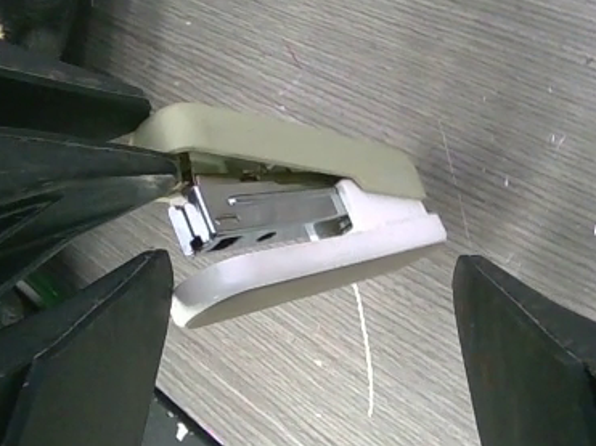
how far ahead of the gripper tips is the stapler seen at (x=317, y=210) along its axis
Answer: 1.3 inches
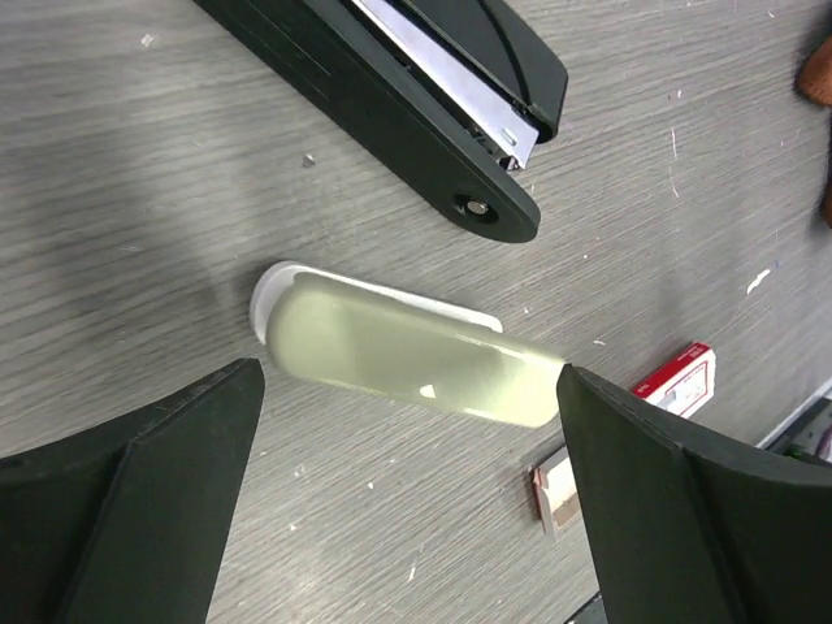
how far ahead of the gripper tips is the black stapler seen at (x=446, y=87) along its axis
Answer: 3.0 inches
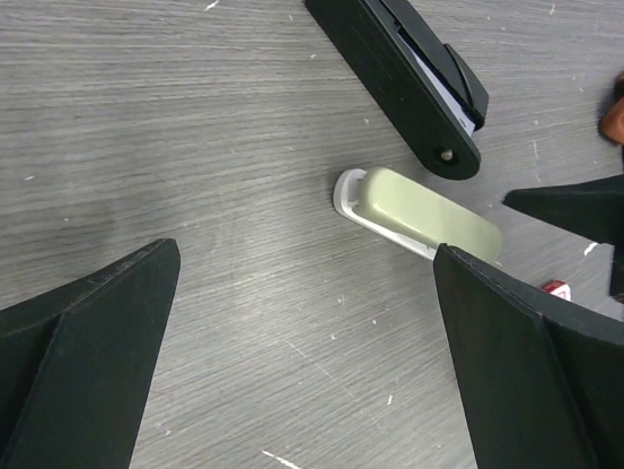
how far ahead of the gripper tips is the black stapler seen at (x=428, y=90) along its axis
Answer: 5.2 inches
